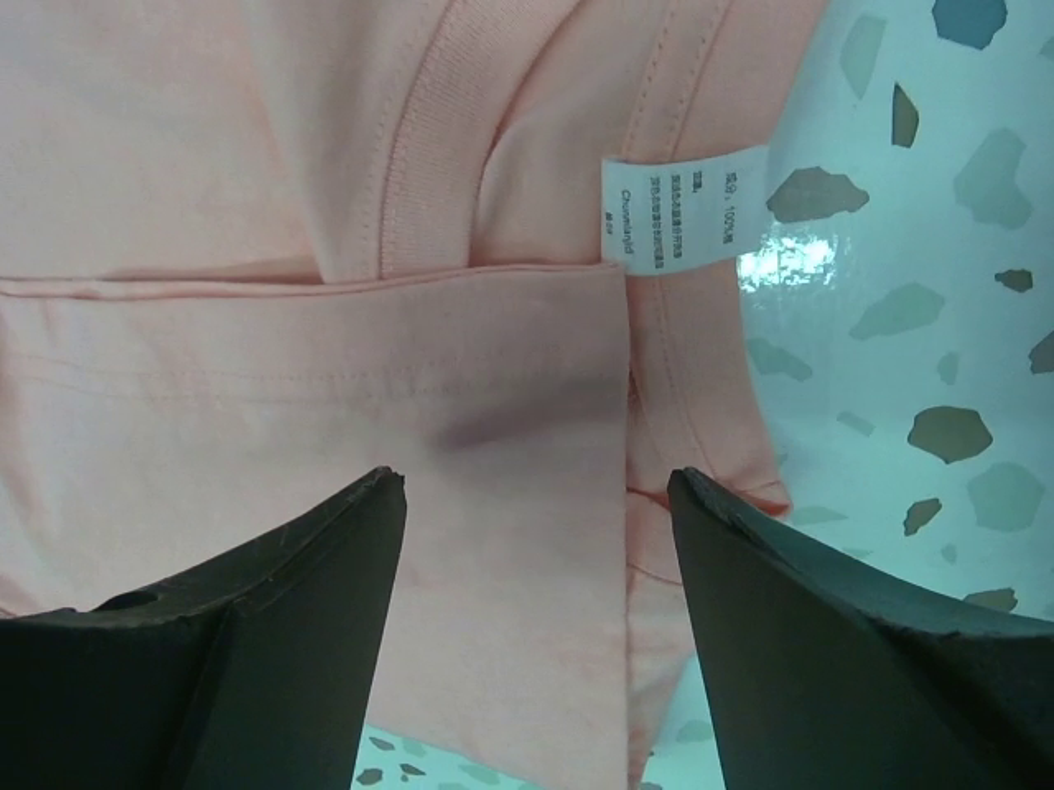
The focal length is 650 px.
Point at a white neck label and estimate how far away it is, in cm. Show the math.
Pixel: (684, 211)
Opposite edges: (602, 220), (764, 205)
Span in the image = √((764 - 602)² + (220 - 205)²) = 163 px
Real span ≈ 3.5 cm
Depth = focal length · real span / span in the image = 650 · 3.5 / 163 = 14.0 cm
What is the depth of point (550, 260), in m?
0.154
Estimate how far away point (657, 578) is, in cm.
18.2
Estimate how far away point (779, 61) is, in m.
0.124
